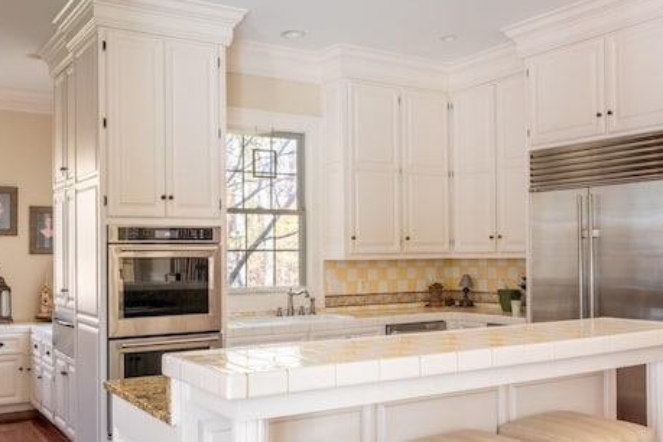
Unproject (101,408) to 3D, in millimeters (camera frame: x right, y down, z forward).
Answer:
(-1308, 1066, 3866)

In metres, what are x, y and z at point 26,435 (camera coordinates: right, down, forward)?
(-2.26, 1.59, 4.99)

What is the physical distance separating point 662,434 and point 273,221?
335 cm

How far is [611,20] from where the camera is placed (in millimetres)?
4308

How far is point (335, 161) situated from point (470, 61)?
51.5 inches

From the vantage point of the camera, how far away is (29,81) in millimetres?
5804

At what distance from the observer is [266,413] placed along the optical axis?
1.69 m

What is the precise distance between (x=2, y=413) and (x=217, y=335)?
264 cm

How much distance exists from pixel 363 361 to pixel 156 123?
268cm

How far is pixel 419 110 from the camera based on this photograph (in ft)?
18.5

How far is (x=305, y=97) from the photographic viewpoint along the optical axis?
17.6 feet

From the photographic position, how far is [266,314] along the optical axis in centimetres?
524

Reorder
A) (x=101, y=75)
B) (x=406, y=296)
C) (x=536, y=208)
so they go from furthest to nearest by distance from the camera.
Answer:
(x=406, y=296) > (x=536, y=208) > (x=101, y=75)

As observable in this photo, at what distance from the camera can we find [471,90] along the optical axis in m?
5.63

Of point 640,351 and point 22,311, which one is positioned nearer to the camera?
point 640,351

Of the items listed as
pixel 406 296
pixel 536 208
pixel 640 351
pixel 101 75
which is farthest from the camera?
pixel 406 296

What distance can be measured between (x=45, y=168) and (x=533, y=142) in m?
4.28

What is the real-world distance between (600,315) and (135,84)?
3.06 metres

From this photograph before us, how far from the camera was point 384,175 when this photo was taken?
17.8 feet

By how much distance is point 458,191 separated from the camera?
5.71m

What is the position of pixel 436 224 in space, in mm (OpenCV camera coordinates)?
(842, 32, 5697)

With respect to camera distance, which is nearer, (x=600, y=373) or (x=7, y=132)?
(x=600, y=373)

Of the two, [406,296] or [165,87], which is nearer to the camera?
[165,87]
